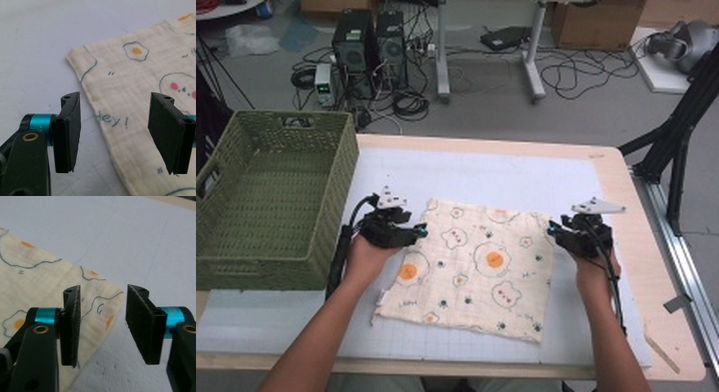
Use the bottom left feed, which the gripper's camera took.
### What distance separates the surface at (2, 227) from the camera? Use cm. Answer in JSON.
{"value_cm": 20.4}

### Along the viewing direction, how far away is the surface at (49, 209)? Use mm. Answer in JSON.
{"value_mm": 234}

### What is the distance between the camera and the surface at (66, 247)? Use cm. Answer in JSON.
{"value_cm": 19.6}

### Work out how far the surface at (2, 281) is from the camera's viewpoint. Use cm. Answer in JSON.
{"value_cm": 16.1}

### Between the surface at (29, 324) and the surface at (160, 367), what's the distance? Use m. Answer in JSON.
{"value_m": 0.104}

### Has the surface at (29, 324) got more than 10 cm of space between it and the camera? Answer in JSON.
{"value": false}

